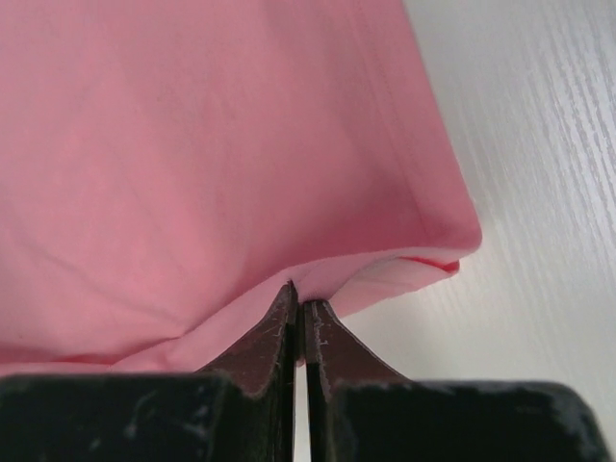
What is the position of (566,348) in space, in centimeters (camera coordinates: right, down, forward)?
(12.1, 5.5, 19.0)

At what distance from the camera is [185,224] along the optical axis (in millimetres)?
243

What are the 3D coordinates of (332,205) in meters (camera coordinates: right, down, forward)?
(0.012, -0.013, 0.207)

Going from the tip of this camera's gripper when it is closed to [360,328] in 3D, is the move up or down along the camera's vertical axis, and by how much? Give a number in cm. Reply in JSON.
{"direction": "down", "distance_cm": 3.2}

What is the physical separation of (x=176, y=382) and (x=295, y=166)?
0.18m

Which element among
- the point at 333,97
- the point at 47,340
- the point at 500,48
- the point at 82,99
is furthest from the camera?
the point at 47,340

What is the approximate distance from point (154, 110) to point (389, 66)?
0.415ft

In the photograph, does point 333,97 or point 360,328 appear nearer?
point 333,97

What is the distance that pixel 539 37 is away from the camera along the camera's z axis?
0.15m

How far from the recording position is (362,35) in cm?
17.6

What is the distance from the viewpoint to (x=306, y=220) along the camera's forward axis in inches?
8.46

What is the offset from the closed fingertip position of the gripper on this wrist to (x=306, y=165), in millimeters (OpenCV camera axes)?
(1, -54, 56)

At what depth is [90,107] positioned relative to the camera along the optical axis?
23.9 cm

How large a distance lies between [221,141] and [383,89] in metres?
0.09

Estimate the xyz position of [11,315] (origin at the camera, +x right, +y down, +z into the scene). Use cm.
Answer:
(-24.0, 6.8, 33.6)

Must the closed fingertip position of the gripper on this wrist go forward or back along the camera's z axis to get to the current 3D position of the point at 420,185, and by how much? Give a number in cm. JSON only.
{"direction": "forward", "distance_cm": 4.0}

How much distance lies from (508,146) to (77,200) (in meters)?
0.25

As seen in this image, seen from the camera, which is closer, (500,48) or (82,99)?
(500,48)

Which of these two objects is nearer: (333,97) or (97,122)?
(333,97)

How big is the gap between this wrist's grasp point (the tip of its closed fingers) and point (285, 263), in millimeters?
80

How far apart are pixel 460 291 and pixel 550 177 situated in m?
0.07

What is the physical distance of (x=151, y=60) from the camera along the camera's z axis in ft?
0.71

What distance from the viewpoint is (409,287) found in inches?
8.10

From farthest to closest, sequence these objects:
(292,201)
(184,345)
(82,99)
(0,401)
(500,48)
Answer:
(184,345), (82,99), (292,201), (500,48), (0,401)

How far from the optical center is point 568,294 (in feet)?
0.60

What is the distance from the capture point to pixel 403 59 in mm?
174
